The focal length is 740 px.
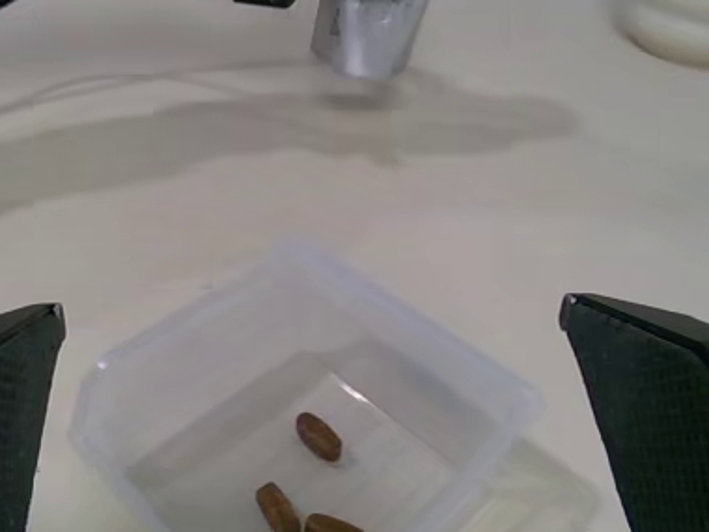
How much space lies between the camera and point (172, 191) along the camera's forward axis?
36.1 cm

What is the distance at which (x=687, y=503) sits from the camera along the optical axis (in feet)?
0.26

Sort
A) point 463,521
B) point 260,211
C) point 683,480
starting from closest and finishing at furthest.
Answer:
1. point 683,480
2. point 463,521
3. point 260,211

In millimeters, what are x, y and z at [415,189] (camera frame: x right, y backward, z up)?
(30, -387, 40)

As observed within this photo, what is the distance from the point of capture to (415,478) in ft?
0.83

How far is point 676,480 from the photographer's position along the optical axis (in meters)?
0.08

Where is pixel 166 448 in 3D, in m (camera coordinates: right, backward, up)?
(-0.065, -0.251, -0.064)

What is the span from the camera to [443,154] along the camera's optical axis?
41.6cm

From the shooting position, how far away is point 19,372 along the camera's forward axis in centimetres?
8.2

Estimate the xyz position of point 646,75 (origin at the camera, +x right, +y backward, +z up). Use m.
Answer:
(0.194, -0.516, 0.128)

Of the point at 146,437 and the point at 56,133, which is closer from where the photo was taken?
the point at 146,437

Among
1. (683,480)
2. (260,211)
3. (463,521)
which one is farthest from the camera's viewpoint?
(260,211)

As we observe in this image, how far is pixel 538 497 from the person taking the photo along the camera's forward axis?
0.839 feet

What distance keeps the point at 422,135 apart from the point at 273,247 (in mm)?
138

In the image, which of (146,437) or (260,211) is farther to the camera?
(260,211)

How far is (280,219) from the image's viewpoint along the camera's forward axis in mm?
353

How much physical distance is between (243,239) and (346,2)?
127 mm

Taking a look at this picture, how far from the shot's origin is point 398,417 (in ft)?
0.90

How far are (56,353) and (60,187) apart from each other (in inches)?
11.10

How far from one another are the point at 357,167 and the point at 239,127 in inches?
2.86

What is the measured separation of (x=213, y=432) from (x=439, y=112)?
264 mm

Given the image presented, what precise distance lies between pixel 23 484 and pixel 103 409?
18.3 centimetres
